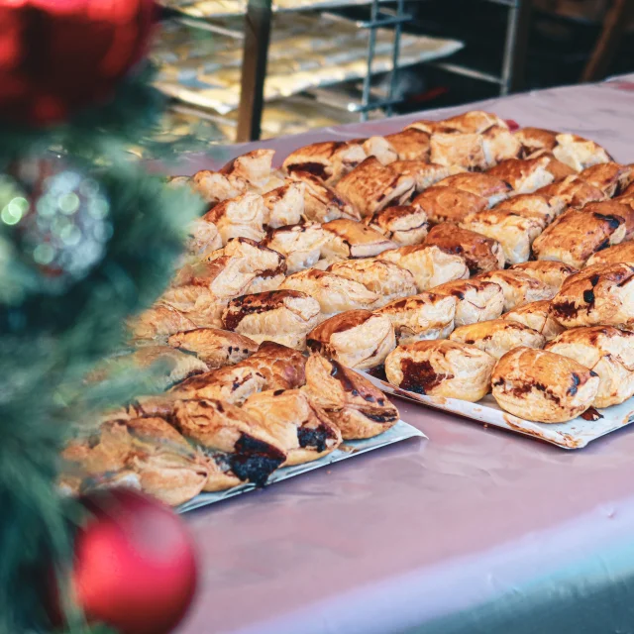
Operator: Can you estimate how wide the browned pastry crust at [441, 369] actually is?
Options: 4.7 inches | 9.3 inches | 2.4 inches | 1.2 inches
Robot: 2.4 inches
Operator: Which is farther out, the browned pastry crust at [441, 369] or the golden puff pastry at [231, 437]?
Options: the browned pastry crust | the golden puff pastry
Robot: the browned pastry crust
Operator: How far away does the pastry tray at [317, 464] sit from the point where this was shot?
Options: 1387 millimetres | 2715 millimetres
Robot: 1387 millimetres
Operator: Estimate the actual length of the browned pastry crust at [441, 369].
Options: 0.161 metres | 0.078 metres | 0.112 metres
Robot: 0.112 metres
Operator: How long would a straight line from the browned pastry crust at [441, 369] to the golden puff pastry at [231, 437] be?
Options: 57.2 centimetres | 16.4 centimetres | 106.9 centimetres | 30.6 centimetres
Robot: 30.6 centimetres
